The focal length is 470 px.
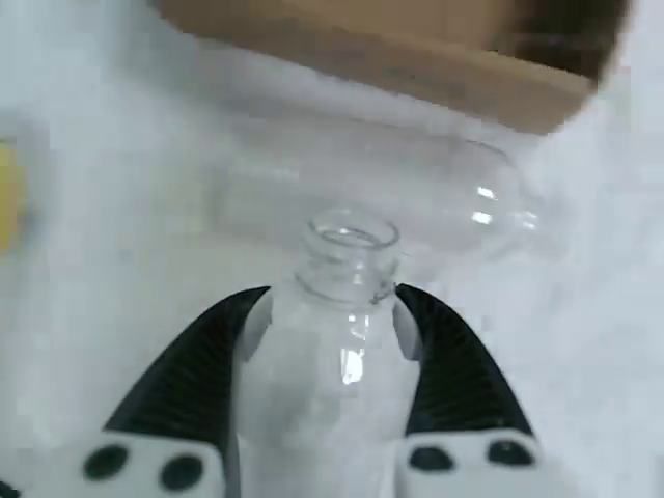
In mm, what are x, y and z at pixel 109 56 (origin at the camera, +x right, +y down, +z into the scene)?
(-104, -87, 211)

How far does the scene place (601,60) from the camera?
0.132 meters

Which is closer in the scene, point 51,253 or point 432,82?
point 432,82

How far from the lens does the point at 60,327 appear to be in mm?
216

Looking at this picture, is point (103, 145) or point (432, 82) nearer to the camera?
point (432, 82)

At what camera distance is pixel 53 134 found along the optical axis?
21.8cm

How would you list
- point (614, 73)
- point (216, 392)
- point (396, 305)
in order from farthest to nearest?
1. point (614, 73)
2. point (396, 305)
3. point (216, 392)

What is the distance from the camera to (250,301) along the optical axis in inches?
4.95

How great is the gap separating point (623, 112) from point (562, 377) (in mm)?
99

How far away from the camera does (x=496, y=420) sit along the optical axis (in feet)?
0.278

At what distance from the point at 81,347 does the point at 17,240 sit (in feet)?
0.198

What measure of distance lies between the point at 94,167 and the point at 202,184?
0.177ft

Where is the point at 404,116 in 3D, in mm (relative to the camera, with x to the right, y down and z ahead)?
(25, -52, 185)

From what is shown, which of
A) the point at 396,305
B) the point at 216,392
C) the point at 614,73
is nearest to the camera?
the point at 216,392

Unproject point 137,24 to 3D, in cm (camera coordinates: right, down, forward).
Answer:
(-9.0, -10.0, 20.8)

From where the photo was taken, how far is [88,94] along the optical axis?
214 millimetres

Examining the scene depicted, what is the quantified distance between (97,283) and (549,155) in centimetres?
19.9

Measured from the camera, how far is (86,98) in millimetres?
214

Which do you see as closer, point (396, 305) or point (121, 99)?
point (396, 305)

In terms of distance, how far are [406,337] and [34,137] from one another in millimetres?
203

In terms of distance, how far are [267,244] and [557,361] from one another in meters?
0.122

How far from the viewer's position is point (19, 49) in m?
0.221

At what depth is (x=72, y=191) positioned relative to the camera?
8.51 inches
